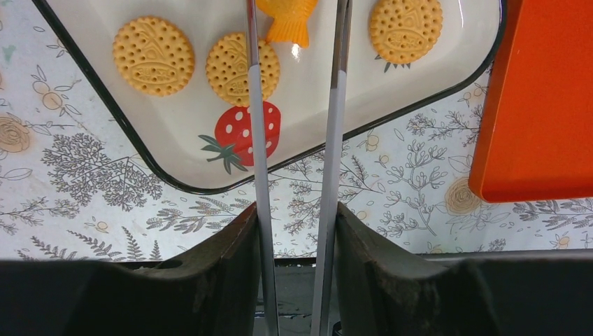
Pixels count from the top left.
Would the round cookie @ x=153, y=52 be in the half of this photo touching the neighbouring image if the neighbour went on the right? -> no
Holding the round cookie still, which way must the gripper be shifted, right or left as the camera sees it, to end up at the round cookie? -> left
